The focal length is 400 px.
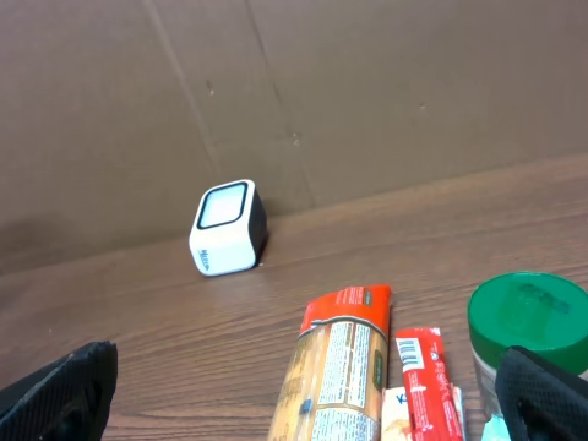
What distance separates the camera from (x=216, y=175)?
0.68m

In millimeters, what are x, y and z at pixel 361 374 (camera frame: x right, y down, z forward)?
(48, 108, 277)

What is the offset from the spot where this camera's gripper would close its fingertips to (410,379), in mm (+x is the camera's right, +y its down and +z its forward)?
(74, 71, 166)

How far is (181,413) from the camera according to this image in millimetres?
352

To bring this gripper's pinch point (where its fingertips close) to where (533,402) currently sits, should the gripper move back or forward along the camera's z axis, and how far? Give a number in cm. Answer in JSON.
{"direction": "back", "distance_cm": 1.7}

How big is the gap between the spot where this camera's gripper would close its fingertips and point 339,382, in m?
0.20

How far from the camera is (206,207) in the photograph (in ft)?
1.93

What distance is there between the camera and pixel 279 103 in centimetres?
60.1

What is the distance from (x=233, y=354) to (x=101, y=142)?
493mm

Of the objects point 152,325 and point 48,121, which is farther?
point 48,121

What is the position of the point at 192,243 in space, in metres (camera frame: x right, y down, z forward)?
(-0.138, 0.031, 0.549)

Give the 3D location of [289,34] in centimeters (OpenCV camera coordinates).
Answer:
(-0.6, -26.0, 55.3)

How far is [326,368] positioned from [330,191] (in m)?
0.40

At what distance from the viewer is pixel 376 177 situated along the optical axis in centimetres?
62.1

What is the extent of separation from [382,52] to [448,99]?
0.374 feet

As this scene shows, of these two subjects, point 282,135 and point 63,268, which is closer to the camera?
point 282,135

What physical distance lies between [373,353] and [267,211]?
0.42m

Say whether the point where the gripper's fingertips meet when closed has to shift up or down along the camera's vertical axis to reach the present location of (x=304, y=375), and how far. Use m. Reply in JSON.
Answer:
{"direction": "down", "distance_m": 0.082}

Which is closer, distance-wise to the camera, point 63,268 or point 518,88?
point 518,88

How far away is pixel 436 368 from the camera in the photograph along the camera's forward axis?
263mm

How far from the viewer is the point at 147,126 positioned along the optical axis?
66.9 centimetres

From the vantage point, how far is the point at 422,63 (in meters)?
0.53

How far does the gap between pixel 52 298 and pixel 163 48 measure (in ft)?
1.49

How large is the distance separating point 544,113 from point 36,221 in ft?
3.07

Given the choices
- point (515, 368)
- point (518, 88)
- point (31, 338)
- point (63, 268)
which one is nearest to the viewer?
point (515, 368)

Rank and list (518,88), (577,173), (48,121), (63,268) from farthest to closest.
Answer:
(63,268) → (48,121) → (518,88) → (577,173)

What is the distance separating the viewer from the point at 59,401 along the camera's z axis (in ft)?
0.25
